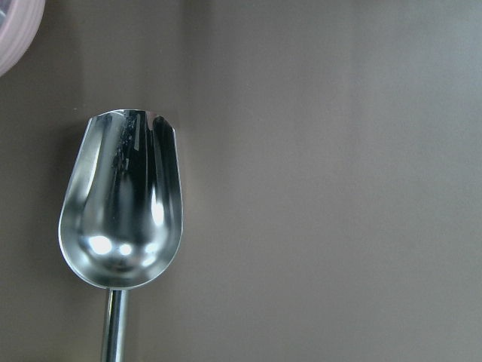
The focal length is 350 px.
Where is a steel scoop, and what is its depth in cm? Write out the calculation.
Position in the image: (121, 222)
Edge pixels: (60, 220), (177, 249)
Apparent size = sqrt((177 - 60)^2 + (249 - 220)^2) = 121 px
True size ≈ 9.6 cm
Depth = focal length * true size / apparent size = 350 * 9.6 / 121 = 27.8 cm
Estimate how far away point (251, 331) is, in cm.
35.1
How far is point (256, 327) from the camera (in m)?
0.351
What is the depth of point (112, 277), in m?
0.285
